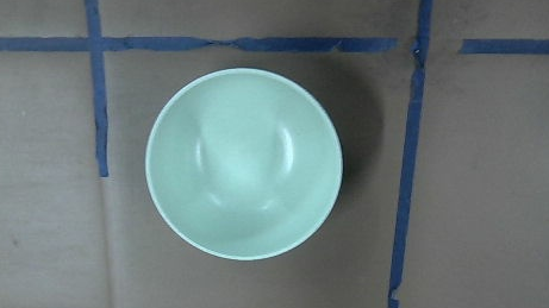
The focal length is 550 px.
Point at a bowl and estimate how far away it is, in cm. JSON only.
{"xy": [245, 152], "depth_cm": 42.1}
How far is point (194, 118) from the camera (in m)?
0.403
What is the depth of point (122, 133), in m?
0.427
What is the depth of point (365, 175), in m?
0.427
